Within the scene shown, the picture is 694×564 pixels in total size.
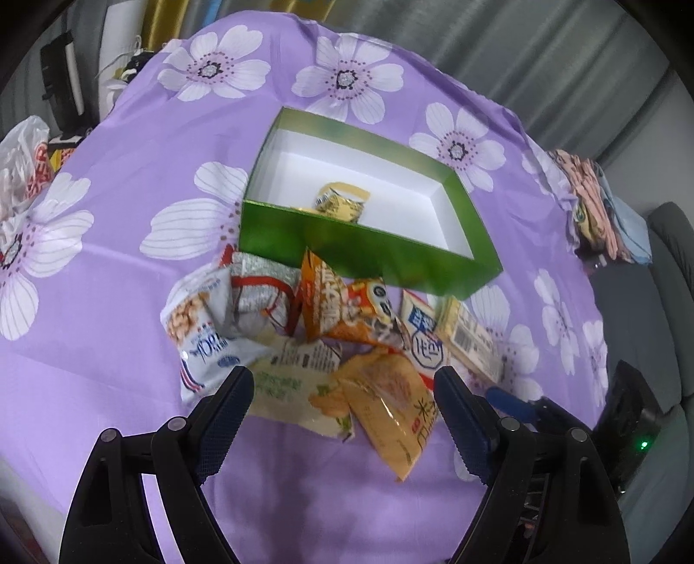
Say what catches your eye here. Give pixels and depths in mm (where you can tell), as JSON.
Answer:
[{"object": "green box", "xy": [368, 255], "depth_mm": 232}, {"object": "purple floral cloth", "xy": [108, 269]}]

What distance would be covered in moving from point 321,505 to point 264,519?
42 millimetres

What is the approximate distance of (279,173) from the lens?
305 millimetres

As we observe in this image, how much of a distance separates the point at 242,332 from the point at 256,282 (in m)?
0.041

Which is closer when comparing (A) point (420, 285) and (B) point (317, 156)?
(A) point (420, 285)

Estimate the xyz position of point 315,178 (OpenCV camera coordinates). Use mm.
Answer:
(-38, -154, 325)

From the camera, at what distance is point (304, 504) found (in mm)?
142

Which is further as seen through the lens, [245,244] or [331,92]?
[331,92]

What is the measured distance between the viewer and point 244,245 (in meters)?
0.213

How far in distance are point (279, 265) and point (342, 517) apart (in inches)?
8.34

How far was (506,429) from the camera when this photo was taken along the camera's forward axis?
0.065 meters

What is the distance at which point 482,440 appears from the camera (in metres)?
0.064

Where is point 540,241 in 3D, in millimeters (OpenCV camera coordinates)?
(528, -147, 568)

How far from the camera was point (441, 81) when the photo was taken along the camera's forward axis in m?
0.412

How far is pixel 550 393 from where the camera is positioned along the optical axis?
0.997ft

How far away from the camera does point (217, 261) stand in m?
0.211

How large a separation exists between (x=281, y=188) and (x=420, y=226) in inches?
7.75

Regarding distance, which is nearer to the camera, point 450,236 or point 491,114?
point 450,236
